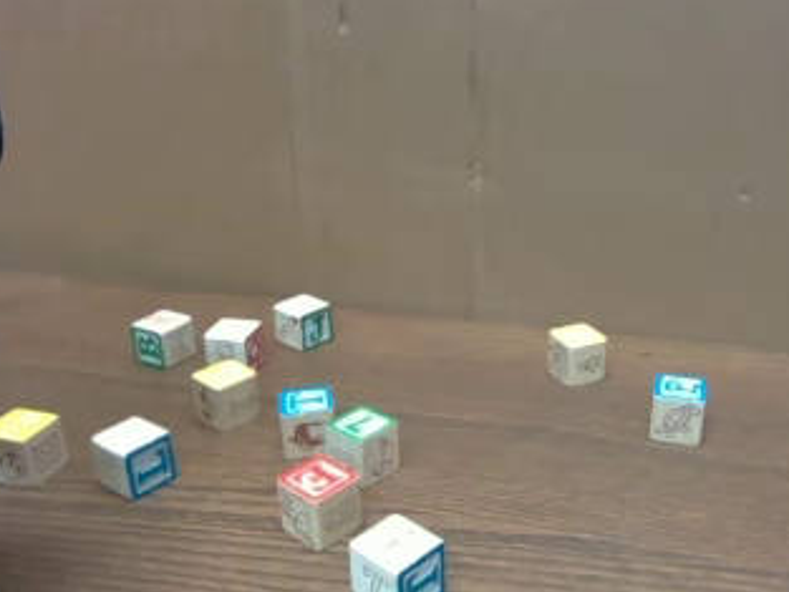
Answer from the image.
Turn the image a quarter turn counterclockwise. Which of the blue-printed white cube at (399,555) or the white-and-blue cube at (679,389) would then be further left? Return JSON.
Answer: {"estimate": "the white-and-blue cube"}
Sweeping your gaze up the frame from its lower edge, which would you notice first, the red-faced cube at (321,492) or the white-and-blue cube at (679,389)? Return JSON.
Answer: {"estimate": "the red-faced cube"}
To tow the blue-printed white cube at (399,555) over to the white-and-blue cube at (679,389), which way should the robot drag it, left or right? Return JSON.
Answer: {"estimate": "right"}
